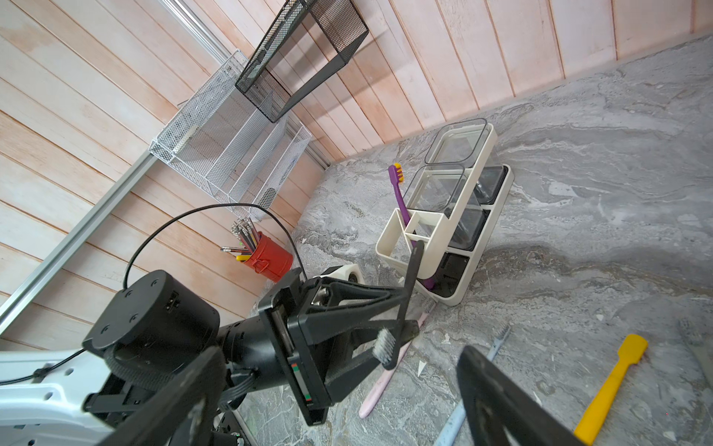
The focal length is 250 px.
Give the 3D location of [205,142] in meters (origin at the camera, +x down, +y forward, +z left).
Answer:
(-0.196, 0.678, 0.370)

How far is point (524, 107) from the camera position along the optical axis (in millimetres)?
462

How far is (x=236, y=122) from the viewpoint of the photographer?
0.73 meters

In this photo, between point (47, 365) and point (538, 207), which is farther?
point (538, 207)

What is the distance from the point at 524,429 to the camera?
6.8 cm

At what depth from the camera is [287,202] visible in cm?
87.9

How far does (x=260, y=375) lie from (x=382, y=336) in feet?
0.35

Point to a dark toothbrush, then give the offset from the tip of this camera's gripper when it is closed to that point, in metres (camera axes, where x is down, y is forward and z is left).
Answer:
(407, 287), offset (-0.002, 0.097, -0.050)

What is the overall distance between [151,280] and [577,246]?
1.445ft

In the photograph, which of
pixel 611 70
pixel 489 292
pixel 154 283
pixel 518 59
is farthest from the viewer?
pixel 518 59

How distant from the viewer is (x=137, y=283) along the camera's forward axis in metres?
0.20

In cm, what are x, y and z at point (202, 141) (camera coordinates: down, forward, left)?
(-19.7, 67.3, 37.7)

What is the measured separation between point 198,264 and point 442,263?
0.67m

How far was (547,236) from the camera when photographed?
32.3 centimetres

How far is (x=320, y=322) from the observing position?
6.73 inches

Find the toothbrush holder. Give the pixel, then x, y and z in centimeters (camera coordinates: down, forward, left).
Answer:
(437, 239), at (2.2, 31.2, -12.0)

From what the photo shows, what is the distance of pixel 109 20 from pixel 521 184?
3.266 ft

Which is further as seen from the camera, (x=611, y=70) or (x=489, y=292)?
(x=611, y=70)

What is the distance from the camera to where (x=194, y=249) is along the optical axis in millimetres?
723
